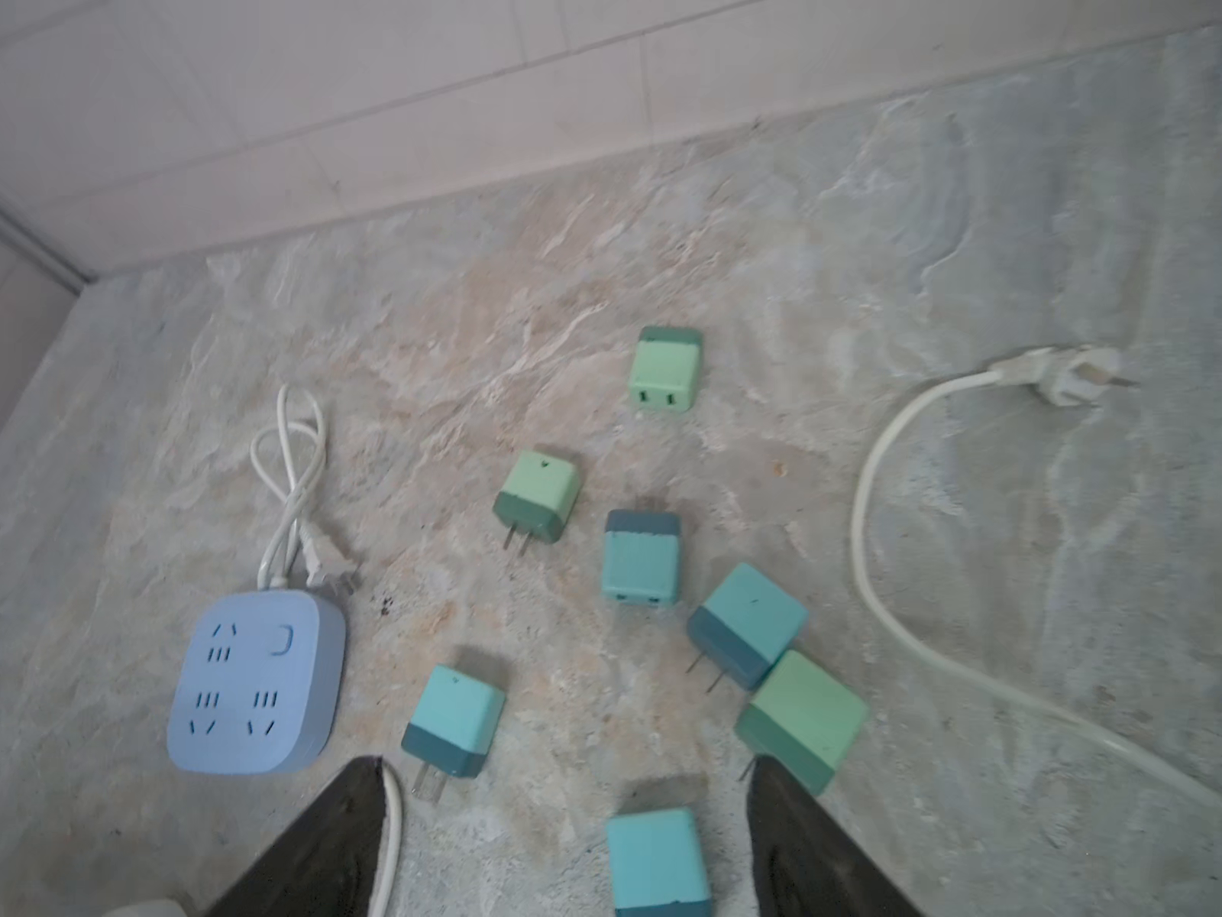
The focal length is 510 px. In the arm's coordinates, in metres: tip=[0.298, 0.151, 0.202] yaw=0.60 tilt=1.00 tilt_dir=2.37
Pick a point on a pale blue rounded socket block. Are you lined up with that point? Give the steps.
Pale blue rounded socket block: at (657, 864)
Spot straight below the gripper: (655, 794)
Offset right in the image ≈ 0.001 m
Offset up in the image ≈ -0.026 m
Image right, in the arm's axes = (cos(yaw), sin(yaw)) = (cos(0.60), sin(0.60)) = (0.825, 0.565)
Image up, in the arm's axes = (-sin(yaw), cos(yaw)) = (-0.565, 0.825)
Move = offset right × image right + offset up × image up = 0.001 × (0.825, 0.565) + (-0.026) × (-0.565, 0.825) = (0.016, -0.021) m
New position = tip + move = (0.298, 0.151) + (0.016, -0.021) = (0.314, 0.130) m
Length of the move = √(0.016² + (-0.021)²) = 0.026 m
Lined up (within 0.02 m)? 0.026 ≥ 0.02, so no
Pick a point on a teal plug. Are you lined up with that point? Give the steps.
Teal plug: at (641, 536)
Spot straight below the gripper: (655, 794)
Offset right in the image ≈ 0.007 m (measured parallel to the ground, though from here the point appears left of the landing spot)
Offset up in the image ≈ 0.116 m
Image right, in the arm's axes = (cos(yaw), sin(yaw)) = (cos(0.60), sin(0.60)) = (0.825, 0.565)
Image up, in the arm's axes = (-sin(yaw), cos(yaw)) = (-0.565, 0.825)
Move = offset right × image right + offset up × image up = 0.007 × (0.825, 0.565) + 0.116 × (-0.565, 0.825) = (-0.060, 0.100) m
New position = tip + move = (0.298, 0.151) + (-0.060, 0.100) = (0.238, 0.251) m
Length of the move = √((-0.060)² + 0.100²) = 0.117 m
Lined up (within 0.02 m)? 0.117 ≥ 0.02, so no
